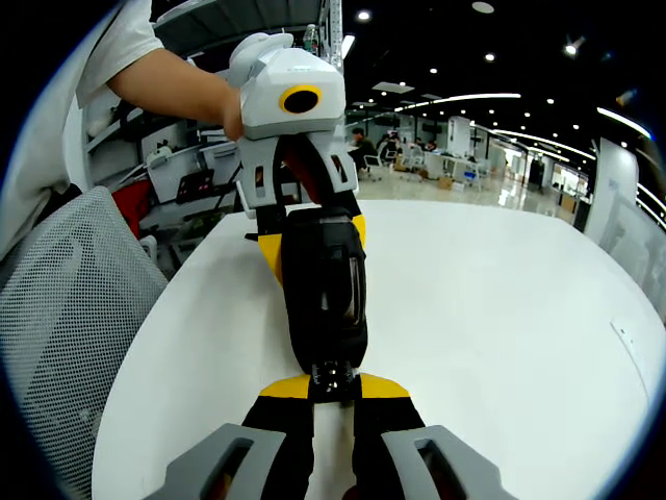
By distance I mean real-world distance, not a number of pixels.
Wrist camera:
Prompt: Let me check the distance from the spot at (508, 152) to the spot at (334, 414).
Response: Roughly 249 inches in a straight line.

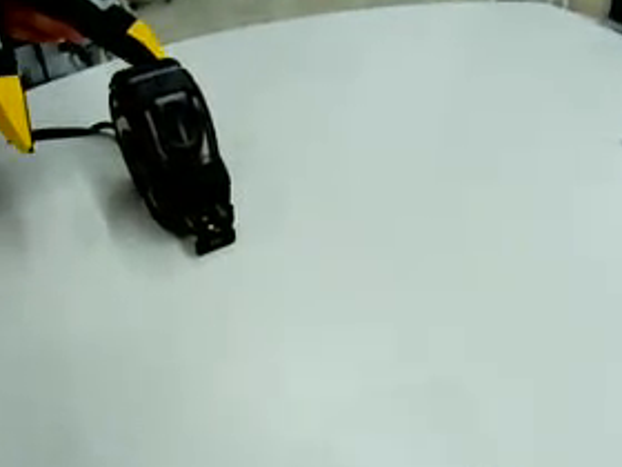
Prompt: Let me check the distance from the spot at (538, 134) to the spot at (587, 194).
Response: Roughly 3 inches in a straight line.

